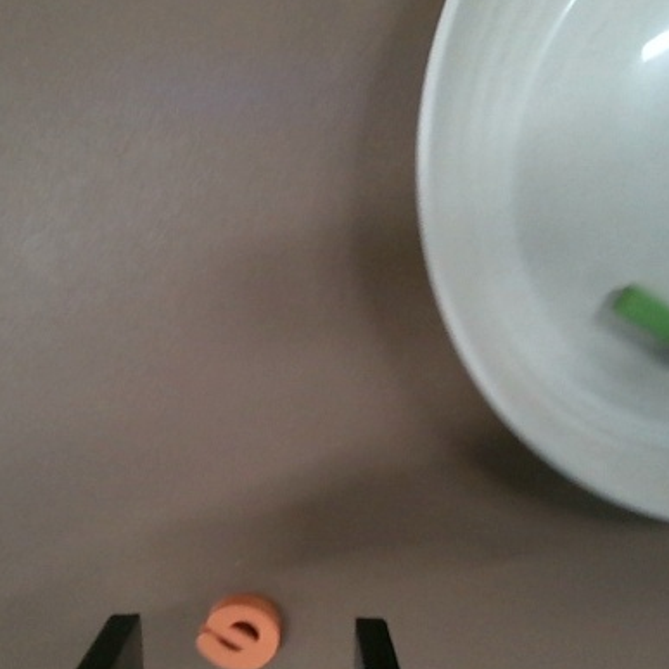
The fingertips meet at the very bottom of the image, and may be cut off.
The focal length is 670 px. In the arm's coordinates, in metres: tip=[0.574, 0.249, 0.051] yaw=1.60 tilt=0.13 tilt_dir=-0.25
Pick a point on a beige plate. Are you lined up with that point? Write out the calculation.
Beige plate: pixel (500, 339)
Going straight down, the gripper lands at: (265, 552)
Offset right in the picture: about 0.066 m
Offset up in the picture: about 0.073 m
Picture right, in the arm's axes = (cos(yaw), sin(yaw)) = (cos(1.60), sin(1.60)) = (-0.029, 1.000)
Picture up, in the arm's axes = (-sin(yaw), cos(yaw)) = (-1.000, -0.029)
Move = offset right * picture right + offset up * picture up = 0.066 * (-0.029, 1.000) + 0.073 * (-1.000, -0.029) = (-0.075, 0.064) m
Goal = tip + move = (0.574, 0.249) + (-0.075, 0.064) = (0.499, 0.313) m
Length of the move = sqrt((-0.075)^2 + 0.064^2) = 0.099 m
Lined up (within 0.02 m)? 0.099 >= 0.02, so no
